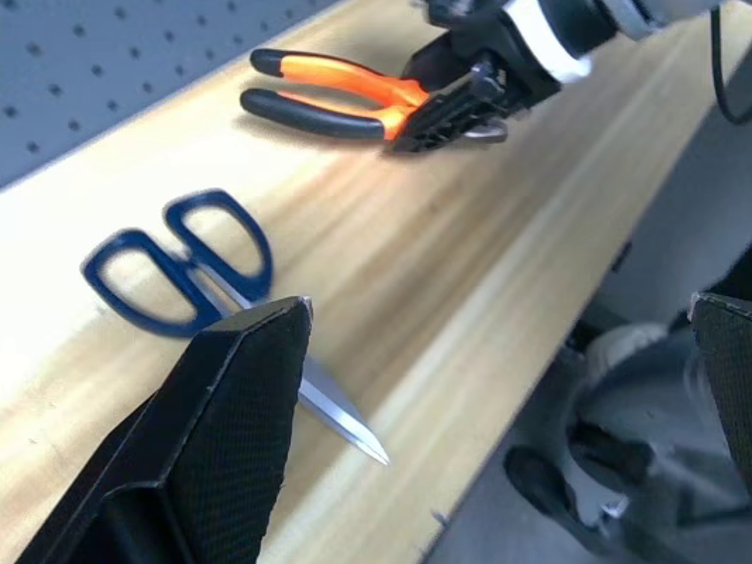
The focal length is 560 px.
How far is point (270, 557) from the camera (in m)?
0.219
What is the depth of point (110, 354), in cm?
25.4
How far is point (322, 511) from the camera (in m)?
0.231
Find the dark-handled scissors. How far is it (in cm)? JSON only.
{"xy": [320, 394], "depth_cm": 25.3}
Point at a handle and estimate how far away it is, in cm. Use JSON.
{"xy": [127, 241], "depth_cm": 28.5}
